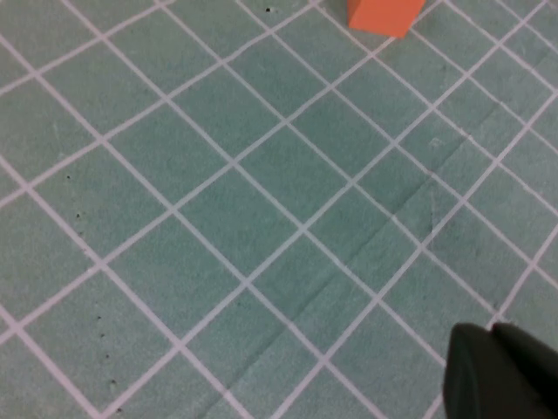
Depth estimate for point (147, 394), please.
20.9 centimeters.
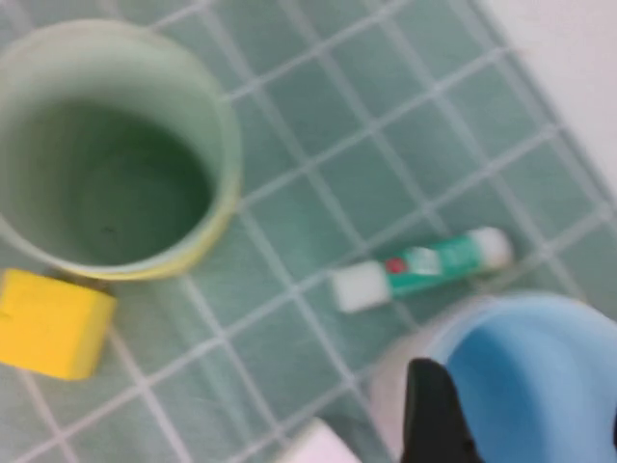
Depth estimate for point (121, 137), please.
24.8 centimeters.
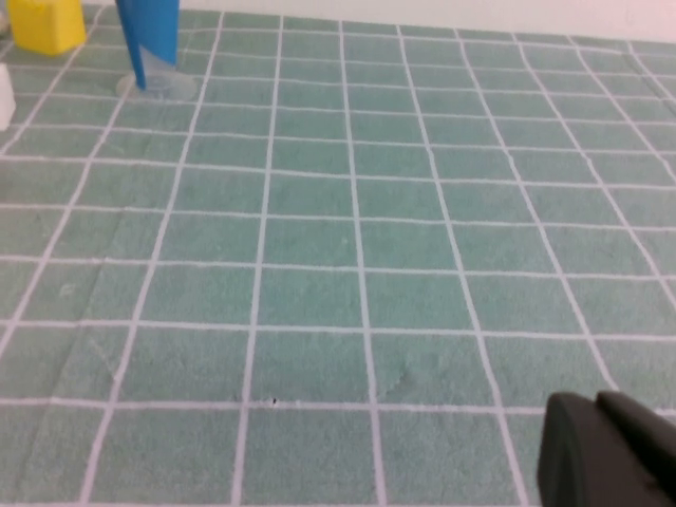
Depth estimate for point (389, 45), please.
52.4 centimeters.
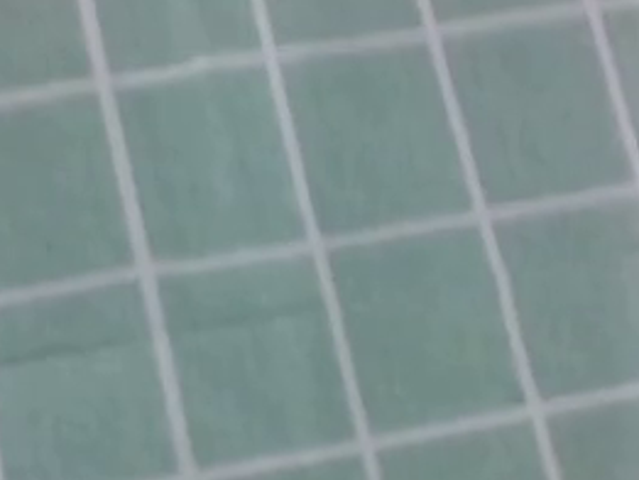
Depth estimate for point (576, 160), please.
36.9 centimeters.
